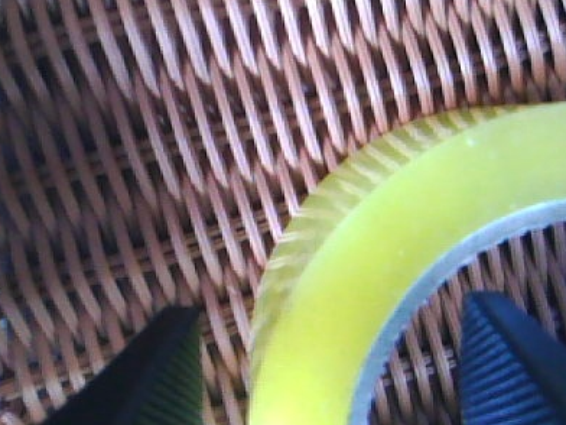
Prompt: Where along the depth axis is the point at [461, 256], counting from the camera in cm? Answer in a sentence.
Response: Its depth is about 12.7 cm.

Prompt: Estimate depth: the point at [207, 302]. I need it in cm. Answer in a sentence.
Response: The point at [207, 302] sits about 17.5 cm away.

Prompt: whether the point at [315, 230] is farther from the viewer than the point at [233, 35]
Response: No.

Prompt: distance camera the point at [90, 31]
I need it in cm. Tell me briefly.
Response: Estimated at 16.3 cm.

